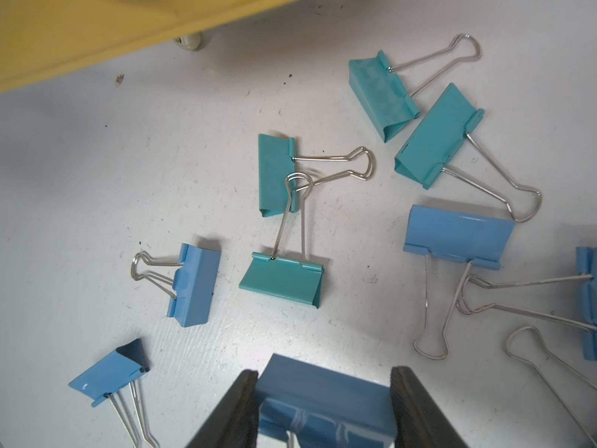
Input: Pick the nearer of point (191,117) and point (407,143).
Output: point (407,143)
Input: At what distance from the camera does point (347,223) appear? I need it in inches. Leave out the unit.
Output: 6.2
Input: Tell me if point (246,127) is beyond 20 inches from the camera.
Output: Nope.
Input: Tell me whether point (420,23) is closer to the camera than point (466,238).
Output: Nope.
